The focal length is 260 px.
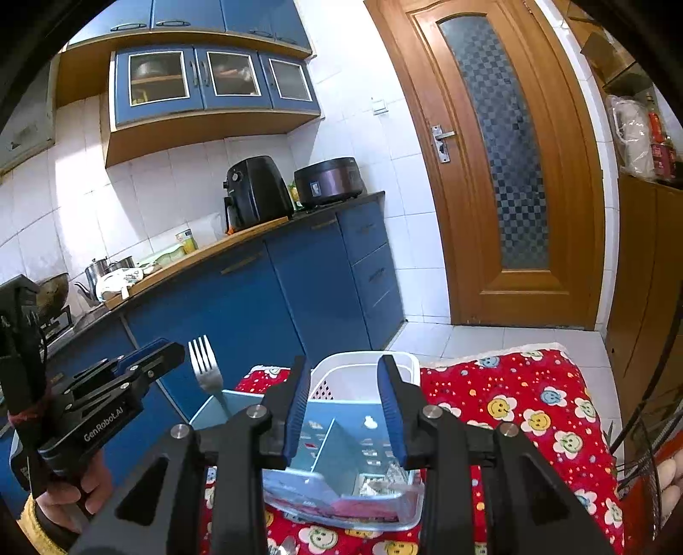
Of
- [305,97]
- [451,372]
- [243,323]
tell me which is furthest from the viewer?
[305,97]

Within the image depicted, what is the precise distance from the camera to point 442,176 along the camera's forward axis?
1.061m

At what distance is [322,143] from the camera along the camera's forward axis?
132.3cm

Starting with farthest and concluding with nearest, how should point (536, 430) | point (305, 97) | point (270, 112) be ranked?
1. point (305, 97)
2. point (270, 112)
3. point (536, 430)

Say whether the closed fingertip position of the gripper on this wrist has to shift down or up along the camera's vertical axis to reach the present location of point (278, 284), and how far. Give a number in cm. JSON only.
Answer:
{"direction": "up", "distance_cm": 7.3}

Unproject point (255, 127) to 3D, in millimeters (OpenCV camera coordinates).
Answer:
(-452, -878, 1099)

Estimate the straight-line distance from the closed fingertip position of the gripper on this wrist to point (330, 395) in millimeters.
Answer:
224

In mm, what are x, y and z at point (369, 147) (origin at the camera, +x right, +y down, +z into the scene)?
(142, -776, 1202)

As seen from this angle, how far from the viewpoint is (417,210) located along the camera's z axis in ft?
4.063

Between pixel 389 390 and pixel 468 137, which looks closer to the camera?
pixel 389 390

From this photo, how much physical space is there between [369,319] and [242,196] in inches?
31.30

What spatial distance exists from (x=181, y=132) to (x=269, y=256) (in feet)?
2.319

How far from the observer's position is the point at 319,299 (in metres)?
0.964

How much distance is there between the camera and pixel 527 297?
1068 mm

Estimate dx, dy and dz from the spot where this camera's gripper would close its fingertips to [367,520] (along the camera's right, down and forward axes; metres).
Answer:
(0.021, 0.159, 0.037)

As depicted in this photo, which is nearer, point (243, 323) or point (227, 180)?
point (243, 323)

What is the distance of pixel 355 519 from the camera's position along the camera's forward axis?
17.1 cm

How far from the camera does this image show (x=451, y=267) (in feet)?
4.090

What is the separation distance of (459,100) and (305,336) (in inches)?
47.01

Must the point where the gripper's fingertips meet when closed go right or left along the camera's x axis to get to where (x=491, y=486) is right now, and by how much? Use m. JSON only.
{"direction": "right", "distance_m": 0.043}

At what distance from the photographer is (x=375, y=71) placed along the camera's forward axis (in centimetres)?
95.1

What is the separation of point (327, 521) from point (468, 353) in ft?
3.805

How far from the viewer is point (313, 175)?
43.25 inches

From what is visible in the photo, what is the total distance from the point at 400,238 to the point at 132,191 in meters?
1.338

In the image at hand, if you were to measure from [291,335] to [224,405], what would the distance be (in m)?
0.624

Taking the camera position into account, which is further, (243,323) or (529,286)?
(529,286)

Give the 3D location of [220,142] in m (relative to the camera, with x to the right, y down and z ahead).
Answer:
(-0.623, -0.787, 1.067)
